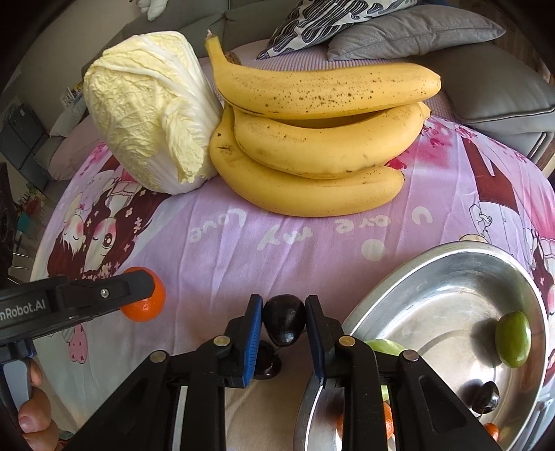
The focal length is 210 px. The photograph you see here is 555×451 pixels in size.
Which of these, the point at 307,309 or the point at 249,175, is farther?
the point at 249,175

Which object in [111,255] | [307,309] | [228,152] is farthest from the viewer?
[111,255]

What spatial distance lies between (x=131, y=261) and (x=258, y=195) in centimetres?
15.8

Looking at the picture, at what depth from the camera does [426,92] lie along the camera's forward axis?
101 millimetres

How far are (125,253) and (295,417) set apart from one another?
0.770ft

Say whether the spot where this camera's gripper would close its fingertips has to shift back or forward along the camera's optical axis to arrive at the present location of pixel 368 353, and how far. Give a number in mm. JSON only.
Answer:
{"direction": "back", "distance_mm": 58}

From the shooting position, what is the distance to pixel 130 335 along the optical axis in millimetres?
158

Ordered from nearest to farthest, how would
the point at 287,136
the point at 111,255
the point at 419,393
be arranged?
the point at 419,393 → the point at 287,136 → the point at 111,255

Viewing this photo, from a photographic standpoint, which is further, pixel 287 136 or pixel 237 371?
pixel 287 136

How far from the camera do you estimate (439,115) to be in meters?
0.23

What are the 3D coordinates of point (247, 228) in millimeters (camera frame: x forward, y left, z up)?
(181, 29, 14)

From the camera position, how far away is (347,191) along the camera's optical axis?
15.8 centimetres

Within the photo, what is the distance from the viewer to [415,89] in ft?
0.33

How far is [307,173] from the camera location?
0.473 feet

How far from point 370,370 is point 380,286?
62 mm

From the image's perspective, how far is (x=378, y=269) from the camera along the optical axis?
0.15 m

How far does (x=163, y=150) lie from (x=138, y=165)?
3.0cm

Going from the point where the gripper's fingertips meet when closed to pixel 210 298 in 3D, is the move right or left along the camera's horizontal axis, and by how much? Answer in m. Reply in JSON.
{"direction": "left", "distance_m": 0.059}

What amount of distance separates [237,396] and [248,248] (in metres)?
0.12

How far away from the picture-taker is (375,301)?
110 mm

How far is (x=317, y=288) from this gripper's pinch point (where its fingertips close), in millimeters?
33

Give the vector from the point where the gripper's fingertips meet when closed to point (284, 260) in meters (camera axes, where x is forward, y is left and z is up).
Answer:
(0.037, -0.002, 0.025)

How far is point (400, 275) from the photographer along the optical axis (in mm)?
113

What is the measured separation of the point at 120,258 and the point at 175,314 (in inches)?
4.45

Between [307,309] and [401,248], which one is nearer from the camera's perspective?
[307,309]

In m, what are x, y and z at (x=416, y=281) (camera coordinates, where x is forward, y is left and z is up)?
(0.118, -0.088, -0.024)

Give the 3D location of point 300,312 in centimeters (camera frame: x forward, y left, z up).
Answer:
(11.5, -1.1, -3.8)
